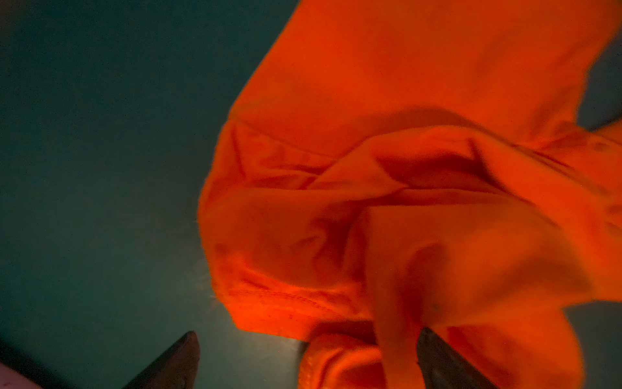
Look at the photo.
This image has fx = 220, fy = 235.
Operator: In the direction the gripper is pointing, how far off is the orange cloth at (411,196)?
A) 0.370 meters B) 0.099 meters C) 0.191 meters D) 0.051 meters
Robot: D)
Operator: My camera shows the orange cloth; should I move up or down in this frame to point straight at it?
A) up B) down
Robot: A)
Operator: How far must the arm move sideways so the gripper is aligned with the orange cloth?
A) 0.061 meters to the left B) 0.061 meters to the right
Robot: B)
